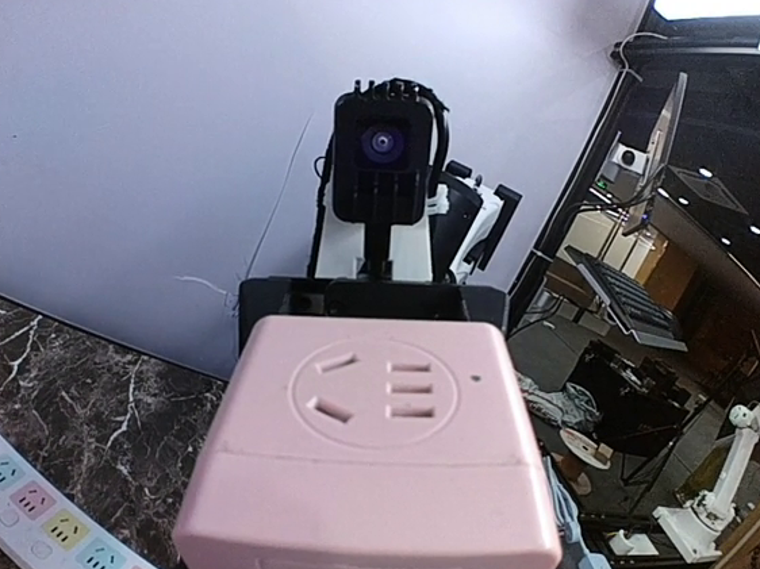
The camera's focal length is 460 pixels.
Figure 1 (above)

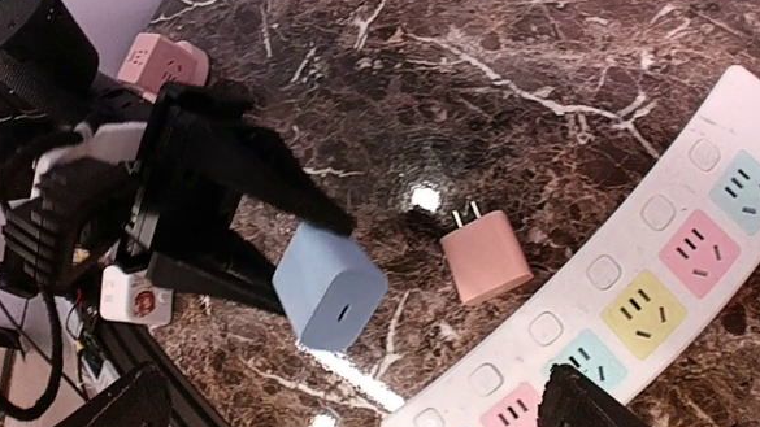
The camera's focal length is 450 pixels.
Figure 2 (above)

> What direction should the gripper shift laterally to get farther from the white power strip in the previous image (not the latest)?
right
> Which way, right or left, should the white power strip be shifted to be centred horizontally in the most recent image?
left
